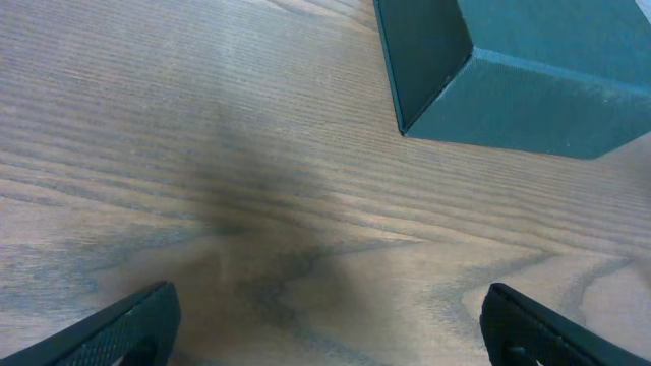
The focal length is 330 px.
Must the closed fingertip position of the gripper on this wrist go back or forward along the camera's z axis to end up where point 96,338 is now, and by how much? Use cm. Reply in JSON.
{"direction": "back", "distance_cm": 3.2}

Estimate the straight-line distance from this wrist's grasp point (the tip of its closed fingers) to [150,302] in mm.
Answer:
46

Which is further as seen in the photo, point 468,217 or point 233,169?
point 468,217

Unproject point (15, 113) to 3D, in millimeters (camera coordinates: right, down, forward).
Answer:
(-163, -37, 171)

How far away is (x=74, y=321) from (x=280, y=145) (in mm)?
134

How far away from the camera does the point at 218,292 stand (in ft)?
0.54

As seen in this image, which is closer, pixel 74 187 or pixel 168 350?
pixel 168 350

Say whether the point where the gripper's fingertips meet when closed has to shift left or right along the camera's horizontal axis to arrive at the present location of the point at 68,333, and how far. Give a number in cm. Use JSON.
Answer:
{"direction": "left", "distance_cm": 4.9}

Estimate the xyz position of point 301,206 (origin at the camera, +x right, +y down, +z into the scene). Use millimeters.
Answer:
(-15, 14, 196)

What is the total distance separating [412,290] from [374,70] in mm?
170

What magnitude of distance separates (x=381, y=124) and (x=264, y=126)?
8.6cm

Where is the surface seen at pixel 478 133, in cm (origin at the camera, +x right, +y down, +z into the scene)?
(11.4, -3.8, 25.0)

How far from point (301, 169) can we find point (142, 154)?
0.295 feet

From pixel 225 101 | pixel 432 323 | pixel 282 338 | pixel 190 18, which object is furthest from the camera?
pixel 190 18

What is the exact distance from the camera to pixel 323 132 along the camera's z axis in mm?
224

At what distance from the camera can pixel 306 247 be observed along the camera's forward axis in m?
0.19

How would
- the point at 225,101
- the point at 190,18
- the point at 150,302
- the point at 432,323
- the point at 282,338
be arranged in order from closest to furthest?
the point at 150,302, the point at 282,338, the point at 432,323, the point at 225,101, the point at 190,18

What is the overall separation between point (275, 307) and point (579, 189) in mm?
274

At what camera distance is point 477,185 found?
24.6 centimetres

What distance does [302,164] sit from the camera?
0.21 m

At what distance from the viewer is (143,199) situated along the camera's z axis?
0.563ft

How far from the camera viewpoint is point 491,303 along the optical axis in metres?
0.09

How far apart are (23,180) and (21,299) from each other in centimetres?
5.7

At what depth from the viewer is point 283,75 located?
0.23 meters

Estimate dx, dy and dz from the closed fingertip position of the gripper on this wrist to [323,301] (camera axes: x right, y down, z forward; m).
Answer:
(-0.001, 0.029, 0.082)

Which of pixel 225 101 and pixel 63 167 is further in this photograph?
pixel 225 101

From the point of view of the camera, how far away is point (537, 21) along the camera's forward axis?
0.21 m
